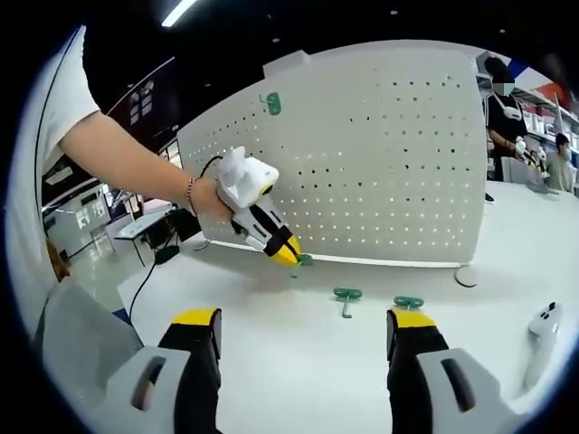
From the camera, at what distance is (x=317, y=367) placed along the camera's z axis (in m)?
0.174

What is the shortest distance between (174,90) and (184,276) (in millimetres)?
3754

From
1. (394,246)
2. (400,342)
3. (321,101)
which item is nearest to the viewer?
(400,342)

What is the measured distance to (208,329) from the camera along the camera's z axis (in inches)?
3.12

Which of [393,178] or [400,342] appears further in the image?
[393,178]

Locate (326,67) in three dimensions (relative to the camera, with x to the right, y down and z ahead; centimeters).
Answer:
(4.1, -24.6, 22.9)

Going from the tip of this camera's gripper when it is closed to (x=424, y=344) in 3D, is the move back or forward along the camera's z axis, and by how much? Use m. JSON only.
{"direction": "back", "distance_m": 0.068}

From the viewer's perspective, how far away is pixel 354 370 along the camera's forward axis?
16.1cm

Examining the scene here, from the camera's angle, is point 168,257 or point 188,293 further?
point 168,257

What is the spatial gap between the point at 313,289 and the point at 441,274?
23.2 centimetres

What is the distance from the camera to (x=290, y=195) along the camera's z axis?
14.26 inches

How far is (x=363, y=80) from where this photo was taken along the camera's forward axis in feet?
0.712

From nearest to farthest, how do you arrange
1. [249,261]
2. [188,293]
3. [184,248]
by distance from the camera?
[188,293] → [249,261] → [184,248]

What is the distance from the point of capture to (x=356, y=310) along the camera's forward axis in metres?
0.247

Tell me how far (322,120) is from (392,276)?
285mm

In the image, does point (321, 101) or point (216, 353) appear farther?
point (321, 101)

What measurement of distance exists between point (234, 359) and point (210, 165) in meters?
0.427

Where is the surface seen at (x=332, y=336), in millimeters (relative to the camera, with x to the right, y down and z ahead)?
(42, 148, 213)

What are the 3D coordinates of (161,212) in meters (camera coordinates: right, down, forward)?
(-0.629, -0.042, 0.704)

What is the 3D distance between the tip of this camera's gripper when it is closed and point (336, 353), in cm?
12.4

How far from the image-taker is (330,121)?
269 millimetres

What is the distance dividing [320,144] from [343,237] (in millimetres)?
171

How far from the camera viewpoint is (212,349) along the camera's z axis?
7.3 cm

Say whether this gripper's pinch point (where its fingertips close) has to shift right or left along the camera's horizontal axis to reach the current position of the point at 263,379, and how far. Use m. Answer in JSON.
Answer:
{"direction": "left", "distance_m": 0.054}

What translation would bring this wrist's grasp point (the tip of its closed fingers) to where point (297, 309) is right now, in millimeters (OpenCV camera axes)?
(-16, 79, 145)

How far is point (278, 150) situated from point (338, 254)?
230 millimetres

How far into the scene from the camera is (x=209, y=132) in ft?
1.281
